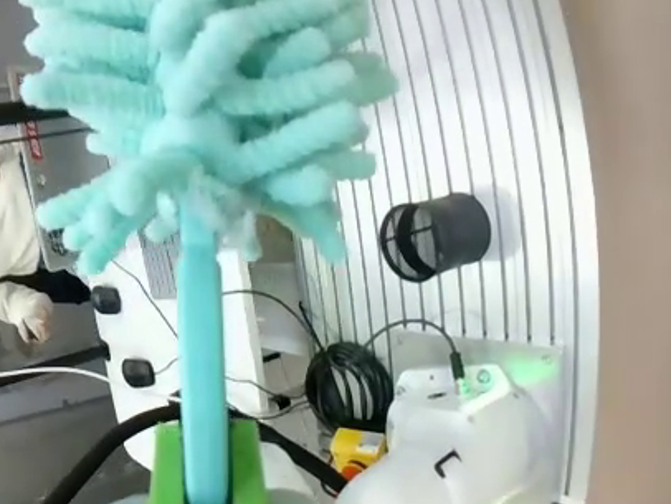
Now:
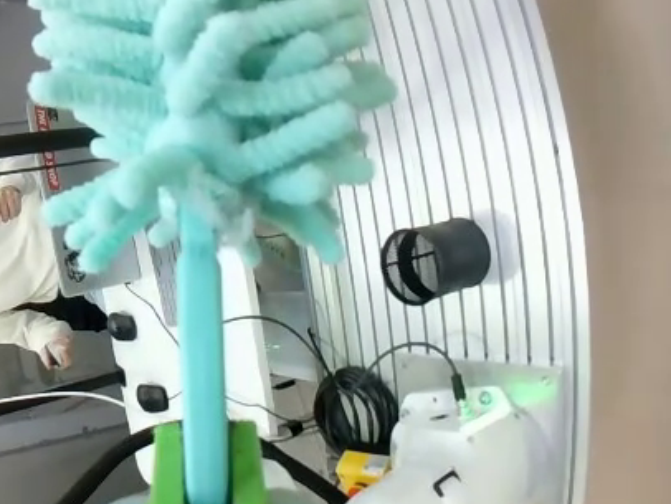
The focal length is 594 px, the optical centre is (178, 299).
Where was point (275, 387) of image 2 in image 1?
[264, 361]
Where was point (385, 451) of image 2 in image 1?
[380, 429]
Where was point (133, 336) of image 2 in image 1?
[116, 309]
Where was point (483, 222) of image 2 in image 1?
[484, 197]
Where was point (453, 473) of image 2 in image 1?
[454, 453]
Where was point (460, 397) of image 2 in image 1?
[459, 375]
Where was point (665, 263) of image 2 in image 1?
out of view
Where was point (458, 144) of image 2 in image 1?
[459, 116]
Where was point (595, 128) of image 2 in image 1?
[612, 106]
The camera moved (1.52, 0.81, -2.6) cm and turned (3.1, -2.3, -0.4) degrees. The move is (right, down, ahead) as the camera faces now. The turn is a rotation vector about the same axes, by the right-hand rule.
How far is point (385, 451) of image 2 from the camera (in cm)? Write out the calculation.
In image 1: (380, 429)
Lens distortion: too large to triangulate
Depth ≈ 75.9 cm
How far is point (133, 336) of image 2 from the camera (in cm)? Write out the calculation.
In image 1: (116, 309)
Lens distortion: small
Corrected for the turn = (116, 309) rotated by (-3.1, 2.3, 0.4) degrees = (140, 341)
Shift in x = 140 - 133 = 7 px, too small to triangulate
Depth ≈ 122.5 cm
